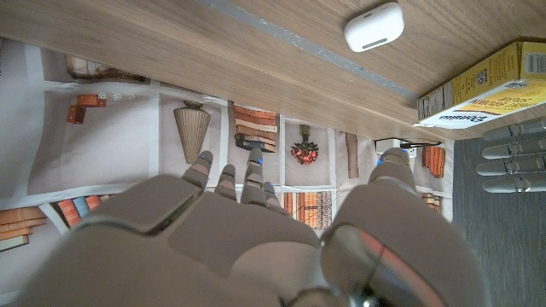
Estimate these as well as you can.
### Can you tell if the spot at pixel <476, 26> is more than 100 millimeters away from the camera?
Yes.

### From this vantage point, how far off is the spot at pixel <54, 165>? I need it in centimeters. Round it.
34 centimeters.

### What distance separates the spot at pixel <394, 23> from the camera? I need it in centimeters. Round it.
20 centimeters.

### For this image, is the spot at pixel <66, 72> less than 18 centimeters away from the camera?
No.

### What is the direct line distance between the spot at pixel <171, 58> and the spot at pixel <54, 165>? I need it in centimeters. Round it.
28 centimeters.

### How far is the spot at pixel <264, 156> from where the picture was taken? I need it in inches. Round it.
21 inches.

